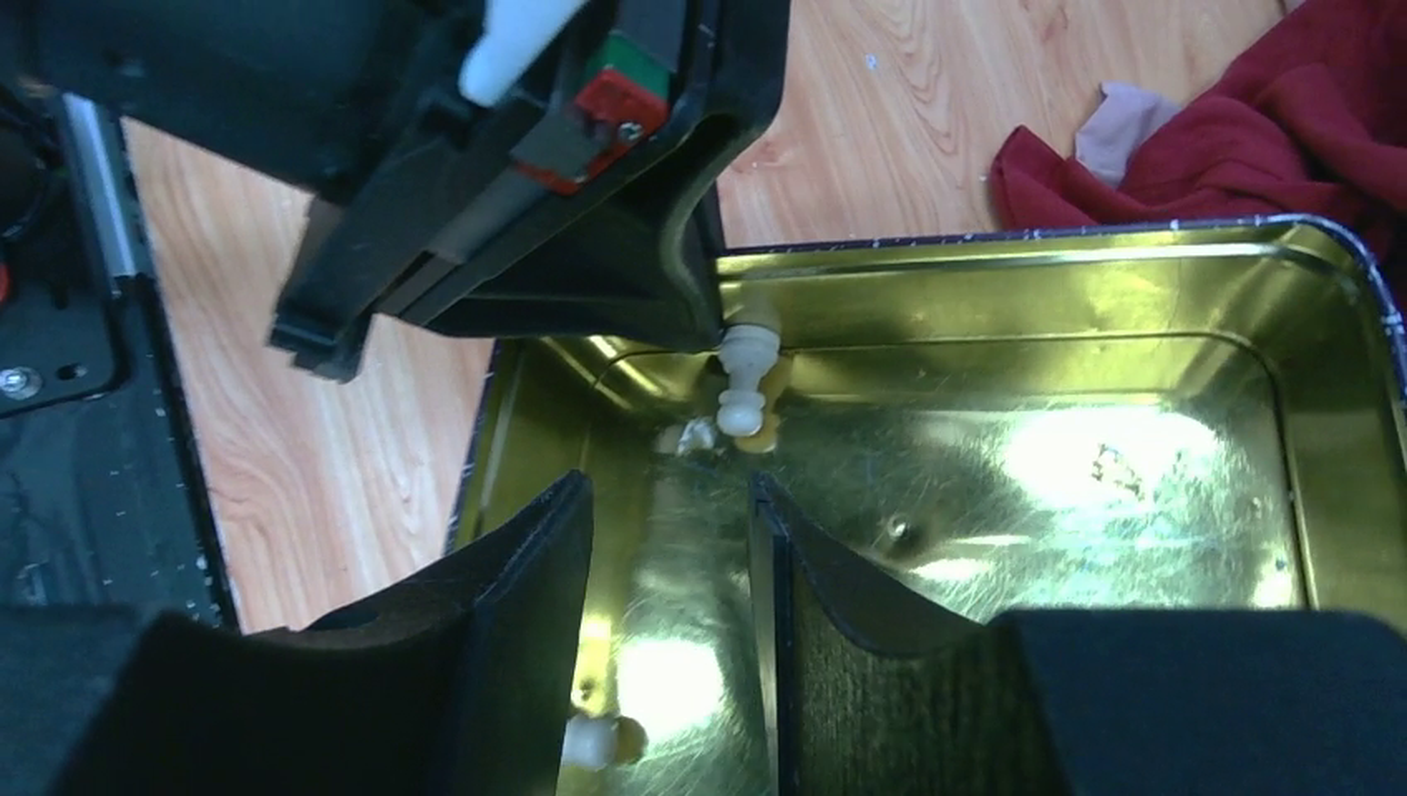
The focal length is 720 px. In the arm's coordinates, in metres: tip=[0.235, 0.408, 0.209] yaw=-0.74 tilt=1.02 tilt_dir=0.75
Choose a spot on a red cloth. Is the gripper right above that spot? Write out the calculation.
Red cloth: at (1281, 145)
Spot straight below the gripper: (651, 489)
Error right in the picture ≈ 0.258 m
Error up in the picture ≈ 0.140 m
Picture right, in the arm's axes = (cos(yaw), sin(yaw)) = (cos(-0.74), sin(-0.74)) = (0.738, -0.674)
Picture up, in the arm's axes = (-sin(yaw), cos(yaw)) = (0.674, 0.738)
Move = error right × picture right + error up × picture up = 0.258 × (0.738, -0.674) + 0.140 × (0.674, 0.738) = (0.285, -0.071) m
Target = tip + move = (0.235, 0.408) + (0.285, -0.071) = (0.520, 0.337) m
Length of the move = √(0.285² + (-0.071)²) = 0.294 m
Lined up (within 0.02 m)? 0.294 ≥ 0.02, so no
